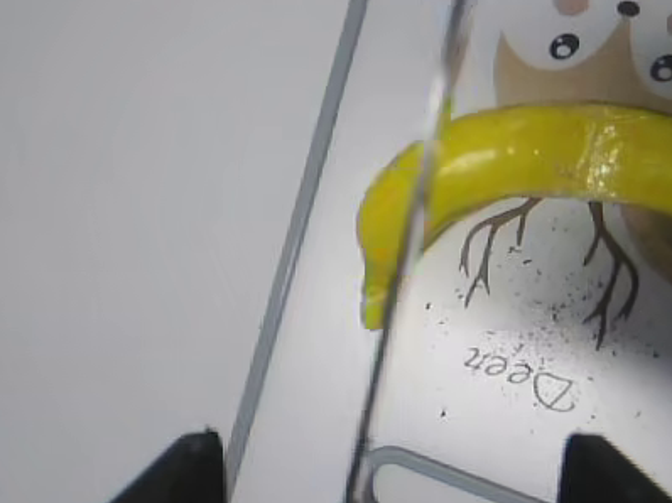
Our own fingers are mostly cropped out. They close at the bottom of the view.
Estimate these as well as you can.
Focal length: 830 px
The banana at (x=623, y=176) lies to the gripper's right.
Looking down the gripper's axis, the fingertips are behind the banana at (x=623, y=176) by 184 millimeters.
